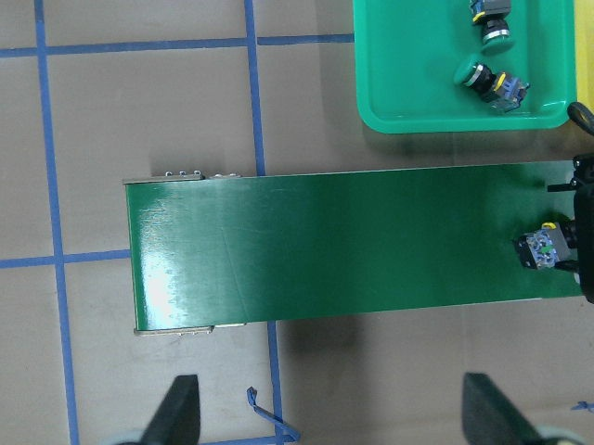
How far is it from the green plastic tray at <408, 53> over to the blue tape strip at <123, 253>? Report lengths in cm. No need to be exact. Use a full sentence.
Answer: Measured in 3D, the distance from the green plastic tray at <408, 53> to the blue tape strip at <123, 253> is 42 cm.
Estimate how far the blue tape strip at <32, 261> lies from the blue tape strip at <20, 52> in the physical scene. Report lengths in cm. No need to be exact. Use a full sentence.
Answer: The actual distance between the blue tape strip at <20, 52> and the blue tape strip at <32, 261> is close to 24 cm.
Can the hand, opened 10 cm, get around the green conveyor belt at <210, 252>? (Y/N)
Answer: N
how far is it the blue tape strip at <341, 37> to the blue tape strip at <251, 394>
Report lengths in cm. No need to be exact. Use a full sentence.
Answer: Between the blue tape strip at <341, 37> and the blue tape strip at <251, 394>, the distance is 44 cm.
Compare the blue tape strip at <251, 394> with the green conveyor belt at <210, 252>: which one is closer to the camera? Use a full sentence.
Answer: Of the blue tape strip at <251, 394> and the green conveyor belt at <210, 252>, nearest the camera position is the green conveyor belt.
